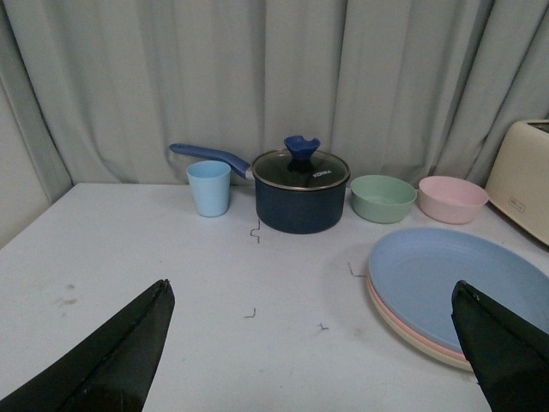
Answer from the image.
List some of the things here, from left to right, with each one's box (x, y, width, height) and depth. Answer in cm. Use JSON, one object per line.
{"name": "dark blue saucepan", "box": [170, 136, 180, 98], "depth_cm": 57.2}
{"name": "light blue cup", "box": [187, 161, 44, 56], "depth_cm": 57.2}
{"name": "green bowl", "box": [351, 175, 66, 48], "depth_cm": 68.0}
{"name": "blue plate", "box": [369, 228, 180, 125], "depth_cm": 48.1}
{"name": "pink bowl", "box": [419, 176, 70, 48], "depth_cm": 67.7}
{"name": "cream toaster", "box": [486, 120, 63, 125], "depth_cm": 59.7}

